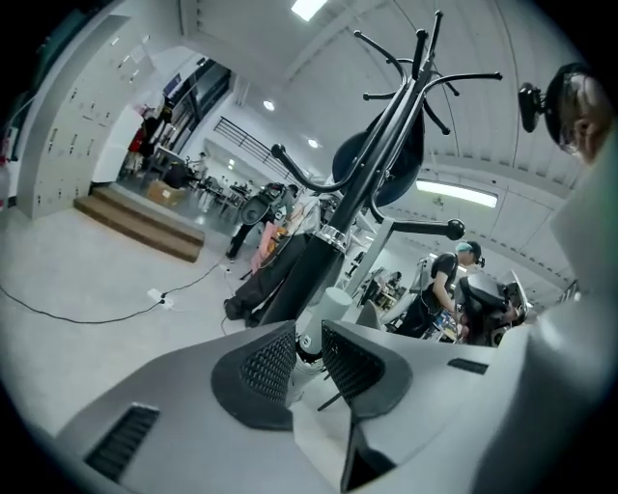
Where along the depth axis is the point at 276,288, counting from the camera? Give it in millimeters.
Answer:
Roughly 1127 mm from the viewpoint.
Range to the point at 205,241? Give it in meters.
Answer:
Roughly 2.078 m from the viewpoint.
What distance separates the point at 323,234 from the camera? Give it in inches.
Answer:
It's 7.6 in away.
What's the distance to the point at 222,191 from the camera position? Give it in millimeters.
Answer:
About 3662 mm.
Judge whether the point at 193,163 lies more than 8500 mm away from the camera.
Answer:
No.
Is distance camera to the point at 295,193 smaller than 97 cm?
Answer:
No.
